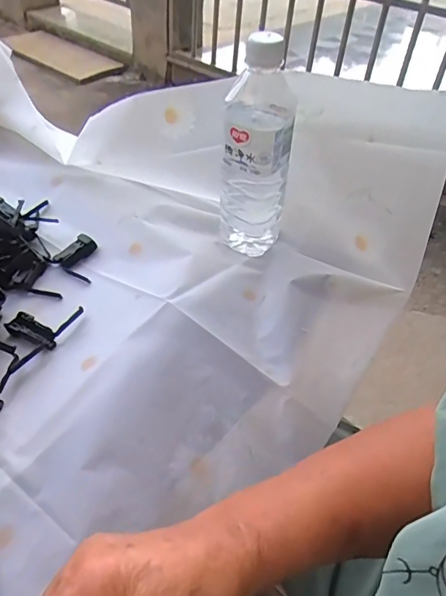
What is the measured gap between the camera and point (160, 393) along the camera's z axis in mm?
385

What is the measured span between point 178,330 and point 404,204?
0.232 meters

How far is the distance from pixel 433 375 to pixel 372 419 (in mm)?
202

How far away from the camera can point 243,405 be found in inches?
15.25

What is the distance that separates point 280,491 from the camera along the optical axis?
0.898 feet

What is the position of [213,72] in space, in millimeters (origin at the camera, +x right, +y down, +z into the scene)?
(-41, -1011, 2141)

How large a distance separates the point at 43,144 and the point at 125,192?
0.122 meters

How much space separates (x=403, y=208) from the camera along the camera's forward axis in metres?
0.433

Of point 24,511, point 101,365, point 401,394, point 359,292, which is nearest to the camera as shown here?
point 24,511

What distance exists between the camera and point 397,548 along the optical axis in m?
0.229

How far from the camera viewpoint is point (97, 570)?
213mm

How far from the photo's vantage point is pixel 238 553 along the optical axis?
236 mm

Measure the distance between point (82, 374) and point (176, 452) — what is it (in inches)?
4.06

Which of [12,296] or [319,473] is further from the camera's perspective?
[12,296]

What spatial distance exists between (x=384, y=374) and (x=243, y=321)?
0.722m

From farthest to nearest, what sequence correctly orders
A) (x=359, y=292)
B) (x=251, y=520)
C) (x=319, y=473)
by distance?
(x=359, y=292) > (x=319, y=473) > (x=251, y=520)

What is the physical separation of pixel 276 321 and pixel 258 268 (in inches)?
3.39

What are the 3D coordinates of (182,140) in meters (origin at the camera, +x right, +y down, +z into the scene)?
(-0.042, -0.164, 0.499)

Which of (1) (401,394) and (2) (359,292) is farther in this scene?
(1) (401,394)

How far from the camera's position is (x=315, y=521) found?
0.843 feet

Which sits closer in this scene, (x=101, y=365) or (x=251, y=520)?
(x=251, y=520)

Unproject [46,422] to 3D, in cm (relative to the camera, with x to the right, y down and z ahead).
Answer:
(-13.6, 9.6, 36.8)

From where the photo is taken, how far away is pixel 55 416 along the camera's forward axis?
0.370 meters
